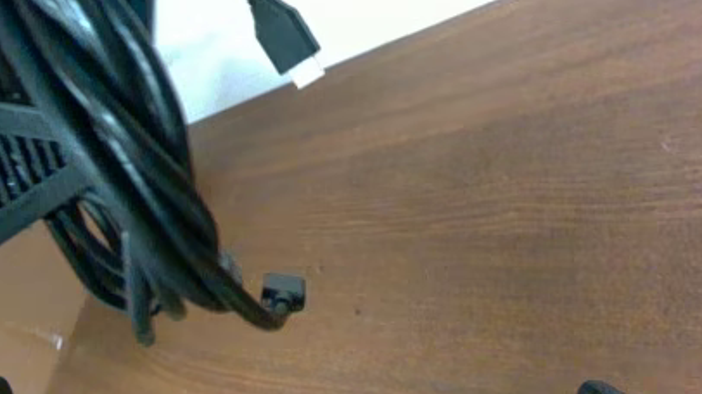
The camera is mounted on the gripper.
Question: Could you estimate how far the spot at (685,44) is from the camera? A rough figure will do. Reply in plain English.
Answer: The spot at (685,44) lies at roughly 41 cm from the camera.

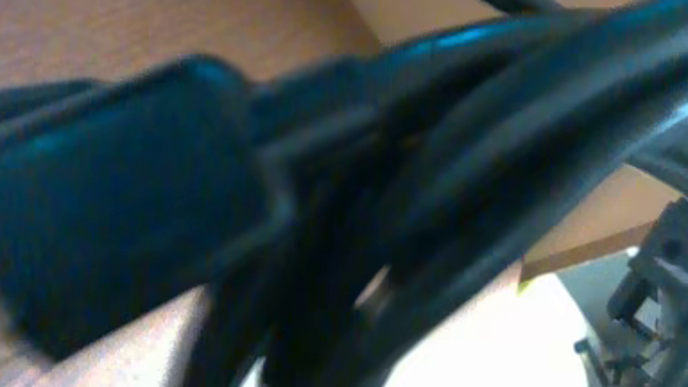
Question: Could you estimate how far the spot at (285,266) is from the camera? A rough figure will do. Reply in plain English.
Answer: The spot at (285,266) lies at roughly 8 cm from the camera.

